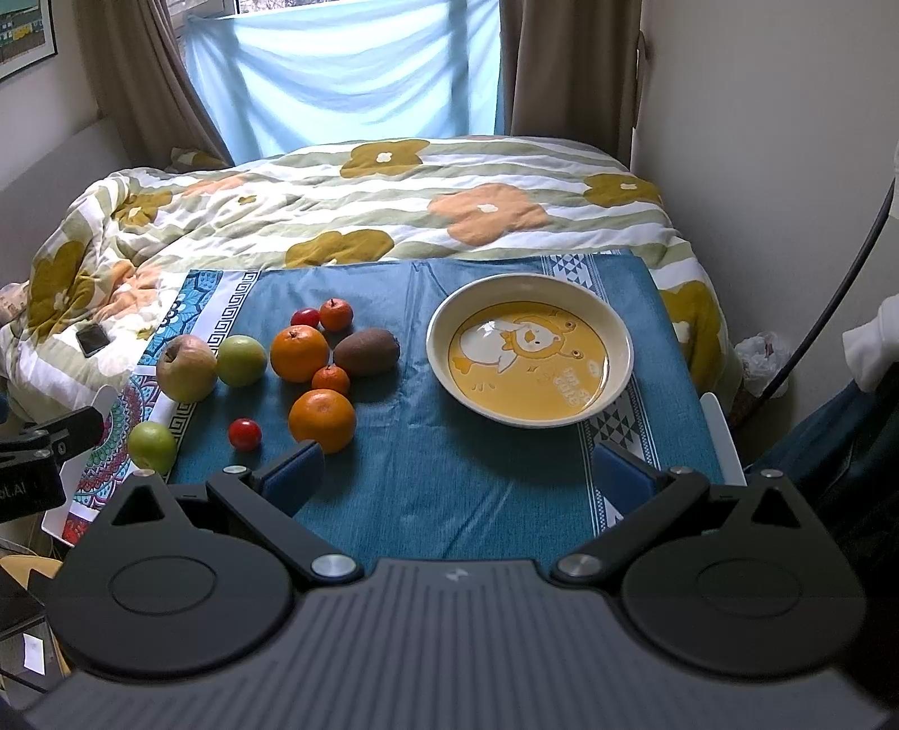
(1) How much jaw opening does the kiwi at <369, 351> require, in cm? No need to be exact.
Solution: Something like 5 cm.
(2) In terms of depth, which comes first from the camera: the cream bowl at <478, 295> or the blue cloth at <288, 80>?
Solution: The closer one is the cream bowl.
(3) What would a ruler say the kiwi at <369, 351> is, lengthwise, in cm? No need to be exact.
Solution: Probably 7 cm.
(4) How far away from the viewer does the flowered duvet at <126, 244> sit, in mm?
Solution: The camera is 931 mm from the flowered duvet at <126, 244>.
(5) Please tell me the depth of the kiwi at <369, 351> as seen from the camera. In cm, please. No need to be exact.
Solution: I'd estimate 40 cm.
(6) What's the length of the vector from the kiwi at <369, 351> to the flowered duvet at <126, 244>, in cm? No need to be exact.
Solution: About 108 cm apart.
